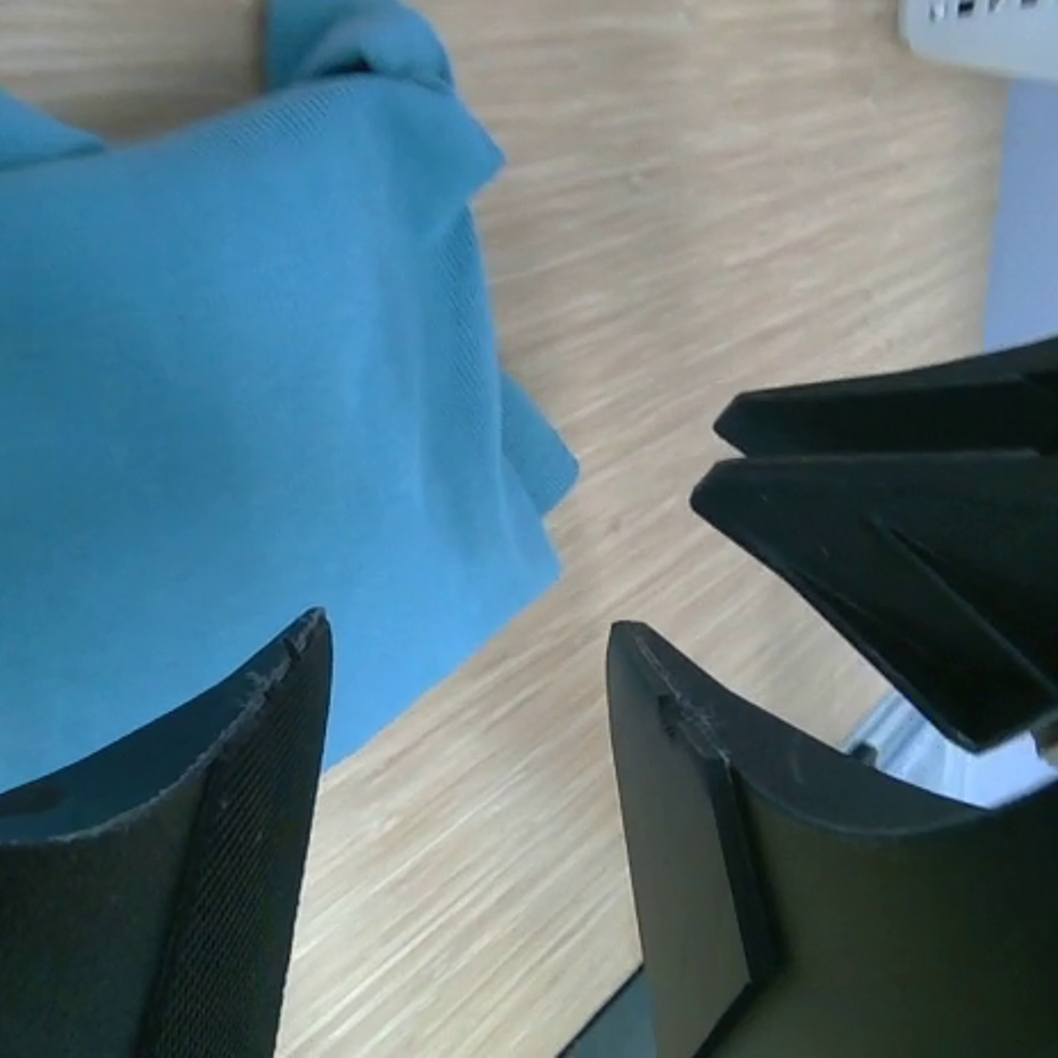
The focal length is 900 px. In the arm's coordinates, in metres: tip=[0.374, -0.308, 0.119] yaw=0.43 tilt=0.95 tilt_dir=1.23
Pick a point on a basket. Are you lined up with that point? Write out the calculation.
Basket: pixel (1047, 21)
Spot straight below the gripper: (280, 551)
Error right in the picture ~ 0.340 m
Error up in the picture ~ 0.161 m
Picture right, in the arm's axes = (cos(yaw), sin(yaw)) = (cos(0.43), sin(0.43)) = (0.909, 0.417)
Picture up, in the arm's axes = (-sin(yaw), cos(yaw)) = (-0.417, 0.909)
Move = error right * picture right + error up * picture up = 0.340 * (0.909, 0.417) + 0.161 * (-0.417, 0.909) = (0.242, 0.288) m
New position = tip + move = (0.374, -0.308) + (0.242, 0.288) = (0.616, -0.020) m
Distance to move = sqrt(0.242**2 + 0.288**2) = 0.376 m
Lined up (within 0.02 m)? 0.376 >= 0.02, so no
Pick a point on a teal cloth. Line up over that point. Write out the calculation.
Teal cloth: pixel (110, 409)
Spot straight below the gripper: (280, 551)
Error right in the picture ~ -0.033 m
Error up in the picture ~ 0.034 m
Picture right, in the arm's axes = (cos(yaw), sin(yaw)) = (cos(0.43), sin(0.43)) = (0.909, 0.417)
Picture up, in the arm's axes = (-sin(yaw), cos(yaw)) = (-0.417, 0.909)
Move = error right * picture right + error up * picture up = -0.033 * (0.909, 0.417) + 0.034 * (-0.417, 0.909) = (-0.044, 0.017) m
New position = tip + move = (0.374, -0.308) + (-0.044, 0.017) = (0.330, -0.291) m
Distance to move = sqrt((-0.044)**2 + 0.017**2) = 0.047 m
Lined up before moving (within 0.02 m)? 0.047 >= 0.02, so no
